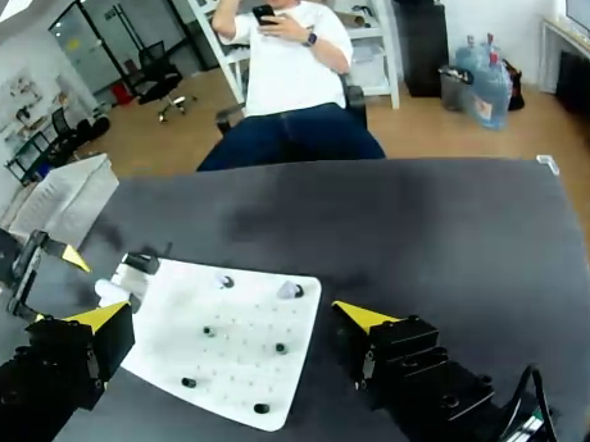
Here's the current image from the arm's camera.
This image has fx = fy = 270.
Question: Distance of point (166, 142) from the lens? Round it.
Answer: 230 centimetres

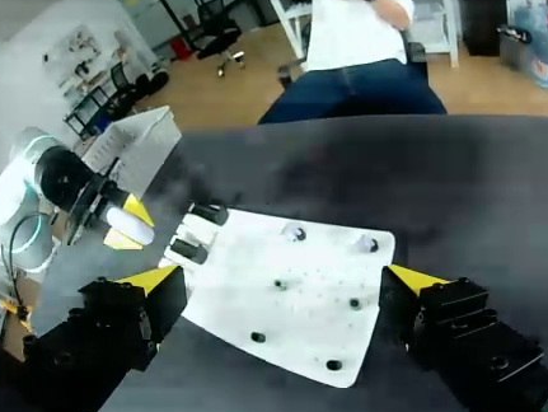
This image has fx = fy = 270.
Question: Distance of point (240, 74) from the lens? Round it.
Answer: 262 centimetres

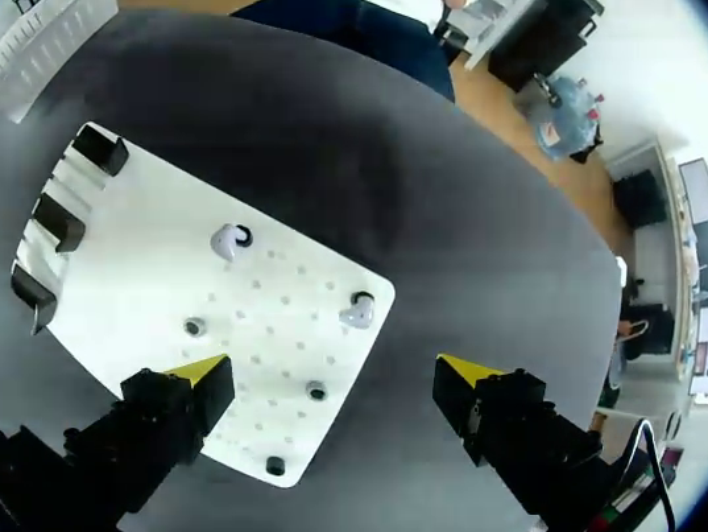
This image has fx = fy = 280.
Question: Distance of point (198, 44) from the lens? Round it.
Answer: 18 centimetres

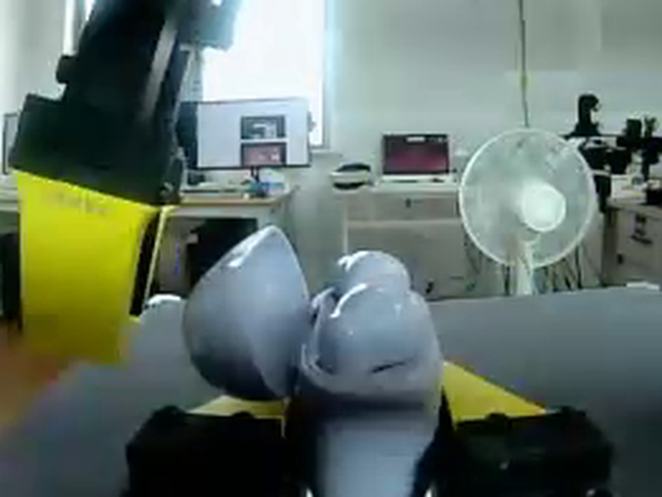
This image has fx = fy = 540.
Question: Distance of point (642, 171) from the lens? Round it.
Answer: 163 centimetres

